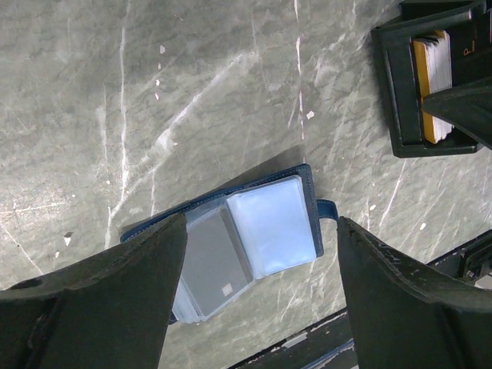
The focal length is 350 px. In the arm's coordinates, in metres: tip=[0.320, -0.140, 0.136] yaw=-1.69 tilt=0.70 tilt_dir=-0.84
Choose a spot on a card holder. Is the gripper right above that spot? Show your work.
Card holder: pixel (249, 237)
Where the gripper would land: (184, 148)
Offset right in the image ≈ 0.046 m
Offset up in the image ≈ -0.082 m
Image right, in the arm's axes = (cos(yaw), sin(yaw)) = (cos(-1.69), sin(-1.69)) = (-0.119, -0.993)
Image up, in the arm's axes = (-sin(yaw), cos(yaw)) = (0.993, -0.119)
Move = offset right × image right + offset up × image up = 0.046 × (-0.119, -0.993) + (-0.082) × (0.993, -0.119) = (-0.087, -0.036) m
Target = tip + move = (0.320, -0.140) + (-0.087, -0.036) = (0.233, -0.176) m
Distance to move = √((-0.087)² + (-0.036)²) = 0.094 m
Lined up (within 0.02 m)? 0.094 ≥ 0.02, so no
